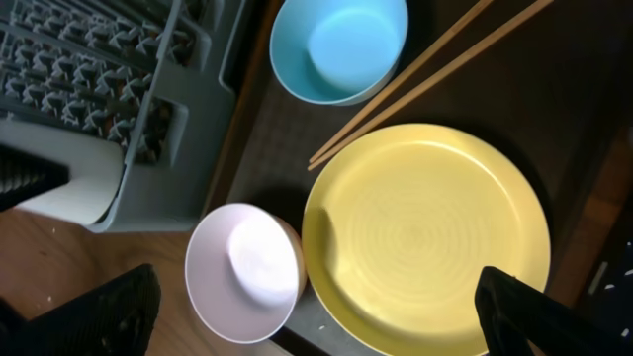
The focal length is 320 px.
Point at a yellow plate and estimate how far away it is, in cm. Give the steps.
Pixel: (425, 212)
Edges: (303, 240), (548, 240)
Apparent span = 548 − 303 = 245 px
Real span ≈ 18.6 cm
Distance from the camera = focal length × real span ÷ apparent span = 320 × 18.6 ÷ 245 = 24.3 cm
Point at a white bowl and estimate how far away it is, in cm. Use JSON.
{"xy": [244, 271], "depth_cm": 32.8}
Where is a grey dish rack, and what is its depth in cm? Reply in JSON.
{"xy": [172, 72], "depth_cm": 28.0}
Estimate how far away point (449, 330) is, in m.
0.250
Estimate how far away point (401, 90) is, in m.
0.284
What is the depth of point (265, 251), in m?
0.320
